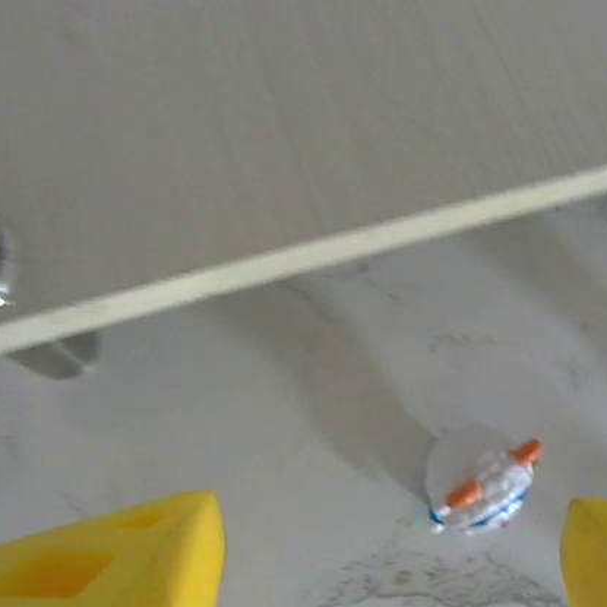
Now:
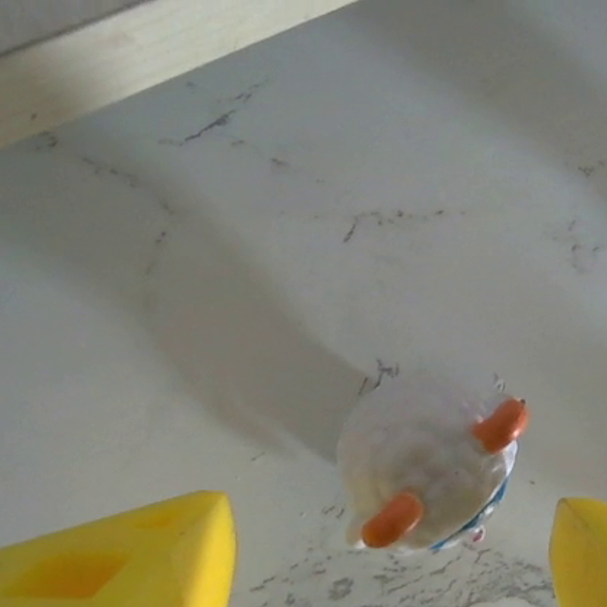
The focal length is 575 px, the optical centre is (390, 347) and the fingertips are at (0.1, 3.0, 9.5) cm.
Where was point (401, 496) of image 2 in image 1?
[468, 481]
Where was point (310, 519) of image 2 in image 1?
[388, 525]
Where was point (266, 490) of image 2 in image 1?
[362, 502]
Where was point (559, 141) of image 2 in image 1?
[568, 307]
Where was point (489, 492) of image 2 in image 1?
[518, 490]
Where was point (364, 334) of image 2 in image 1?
[437, 410]
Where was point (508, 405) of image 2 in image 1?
[531, 441]
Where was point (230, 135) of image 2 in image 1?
[369, 278]
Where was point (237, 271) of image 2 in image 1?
[362, 361]
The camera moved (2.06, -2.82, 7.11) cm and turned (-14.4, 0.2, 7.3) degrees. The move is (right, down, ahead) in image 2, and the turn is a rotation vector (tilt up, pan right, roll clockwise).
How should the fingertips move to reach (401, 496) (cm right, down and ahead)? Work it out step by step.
In image 1: (468, 481)
Lens distortion: small
With the camera's turn undone = (468, 481) rotated by (14.4, -0.2, -7.3) degrees = (471, 324)
Shift in y = 324 − 496 = -172 px
Pixels from centre = 324 − 347 = -23 px
Depth = (focal length × move down − pixels from centre × move ahead) ÷ shift = (575 × (-2.82) − (-23) × 7.11) ÷ (-172) = (-1621.5 − (-163.53)) ÷ (-172) = -1457.97 ÷ (-172) = 8.5 cm
Right of the camera = (x − centre x) × depth ÷ focal length = (401 − 390) × 8.5 ÷ 575 = 0.2 cm
Down from the camera = (y − centre y) × depth ÷ focal length = (496 − 347) × 8.5 ÷ 575 = 2.2 cm
From the fingertips = (right, down, depth) − fingertips = (0.2, 2.2, 8.5) − (0.1, 3.0, 9.5) = (0.1, -0.8, -1.0) cm
Is that point where the fingertips would close? maybe
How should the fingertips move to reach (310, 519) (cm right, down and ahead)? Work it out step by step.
In image 1: (388, 525)
Lens distortion: small
With the camera's turn undone = (388, 525) rotated by (14.4, -0.2, -7.3) degrees = (399, 374)
Shift in y = 374 − 519 = -145 px
Pixels from centre = 374 − 347 = 27 px
Depth = (focal length × move down − pixels from centre × move ahead) ÷ shift = (575 × (-2.82) − 27 × 7.11) ÷ (-145) = (-1621.5 − 191.97) ÷ (-145) = -1813.47 ÷ (-145) = 12.5 cm
Right of the camera = (x − centre x) × depth ÷ focal length = (310 − 390) × 12.5 ÷ 575 = -1.7 cm
Down from the camera = (y − centre y) × depth ÷ focal length = (519 − 347) × 12.5 ÷ 575 = 3.7 cm
From the fingertips = (right, down, depth) − fingertips = (-1.7, 3.7, 12.5) − (0.1, 3.0, 9.5) = (-1.8, 0.7, 3.0) cm
Is that point where the fingertips would close? no
